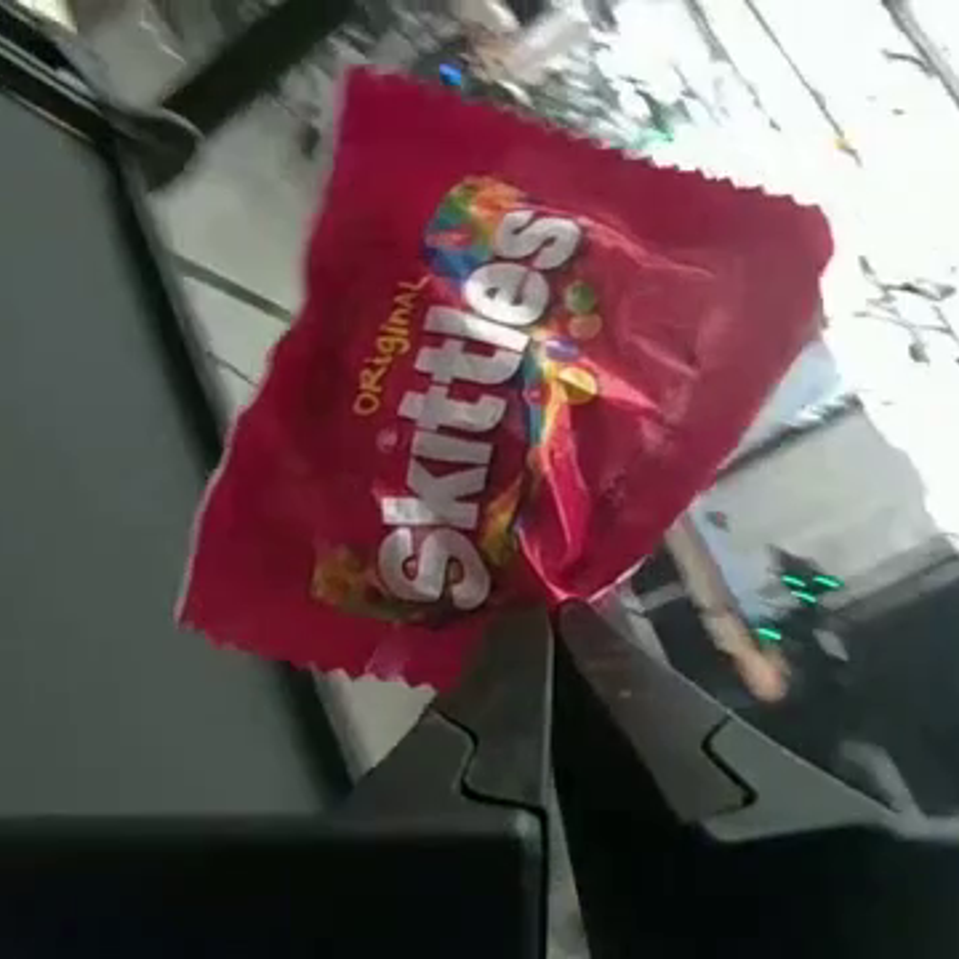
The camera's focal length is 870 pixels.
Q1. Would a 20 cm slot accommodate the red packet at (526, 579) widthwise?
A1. Yes.

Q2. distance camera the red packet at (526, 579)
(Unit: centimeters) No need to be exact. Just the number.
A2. 11

